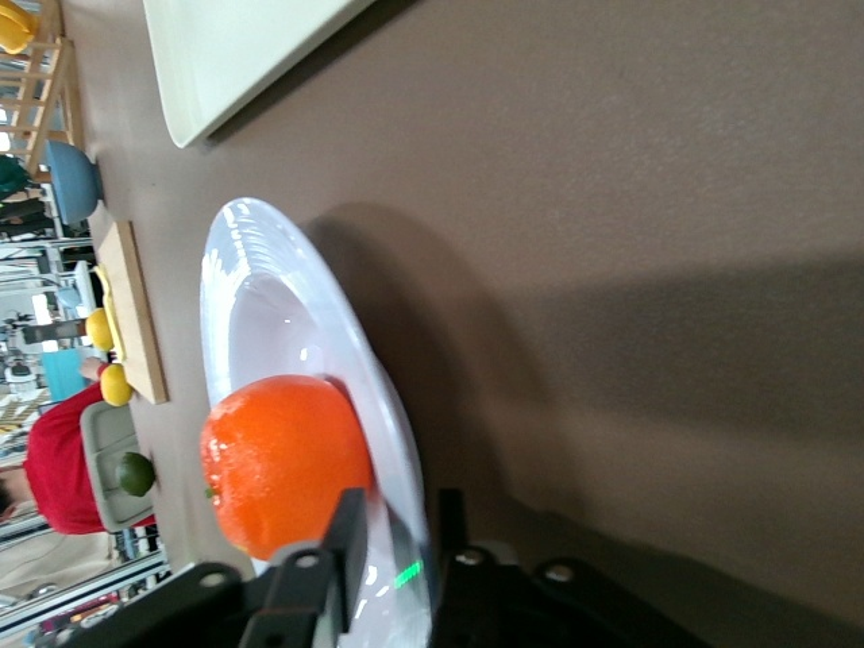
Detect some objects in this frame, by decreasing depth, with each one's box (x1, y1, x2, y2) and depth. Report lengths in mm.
1. gray tray: [81, 402, 153, 532]; 1644 mm
2. green avocado: [116, 452, 155, 497]; 1007 mm
3. yellow lemon: [100, 363, 132, 406]; 982 mm
4. yellow lemon: [85, 308, 115, 351]; 950 mm
5. yellow banana: [94, 265, 126, 363]; 874 mm
6. wooden dish rack: [0, 0, 84, 182]; 853 mm
7. blue bowl: [46, 140, 104, 225]; 813 mm
8. wooden cutting board: [96, 221, 169, 404]; 706 mm
9. white rectangular tray: [144, 0, 374, 148]; 283 mm
10. orange tomato: [200, 375, 374, 560]; 170 mm

